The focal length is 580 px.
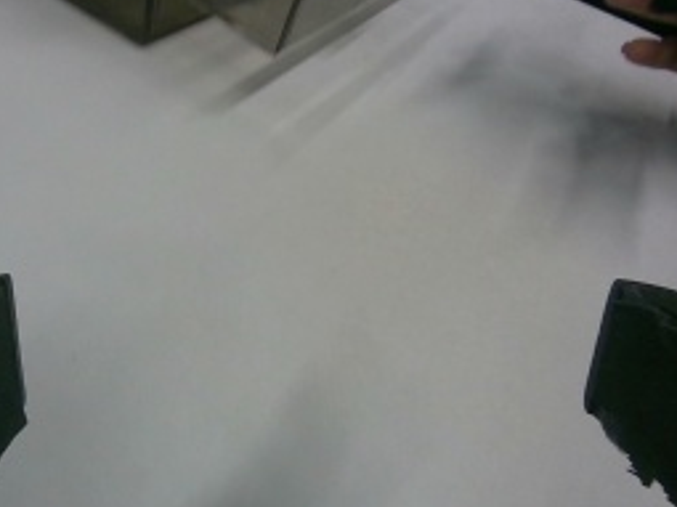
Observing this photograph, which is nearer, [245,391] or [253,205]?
[245,391]

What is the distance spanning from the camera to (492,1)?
0.488 metres

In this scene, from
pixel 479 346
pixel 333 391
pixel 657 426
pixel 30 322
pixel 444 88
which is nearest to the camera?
pixel 657 426

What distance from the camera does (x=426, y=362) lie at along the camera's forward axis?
214 millimetres

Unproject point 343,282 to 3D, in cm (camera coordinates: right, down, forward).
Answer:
(0.1, 1.2, 22.8)

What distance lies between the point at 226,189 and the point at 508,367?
13.1cm

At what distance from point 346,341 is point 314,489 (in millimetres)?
57

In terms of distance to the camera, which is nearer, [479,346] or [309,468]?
[309,468]

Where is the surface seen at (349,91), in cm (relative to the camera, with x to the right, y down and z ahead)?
(0.4, -8.9, 32.6)

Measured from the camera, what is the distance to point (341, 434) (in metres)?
0.183

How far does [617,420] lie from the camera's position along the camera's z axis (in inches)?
3.39

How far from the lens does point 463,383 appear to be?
213mm

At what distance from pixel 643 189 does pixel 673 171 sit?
0.041m

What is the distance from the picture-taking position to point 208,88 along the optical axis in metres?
0.286

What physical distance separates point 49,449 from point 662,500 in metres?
0.200

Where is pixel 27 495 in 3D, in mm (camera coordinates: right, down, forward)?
(-81, 63, 137)

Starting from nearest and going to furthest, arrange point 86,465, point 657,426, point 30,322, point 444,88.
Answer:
point 657,426 < point 86,465 < point 30,322 < point 444,88

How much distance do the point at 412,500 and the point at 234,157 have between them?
0.518ft

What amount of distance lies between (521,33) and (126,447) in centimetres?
42.3

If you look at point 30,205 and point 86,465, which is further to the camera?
point 30,205

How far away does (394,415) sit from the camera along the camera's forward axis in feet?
0.638

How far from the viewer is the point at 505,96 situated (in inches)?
14.98

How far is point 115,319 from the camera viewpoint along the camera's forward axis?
7.11 inches
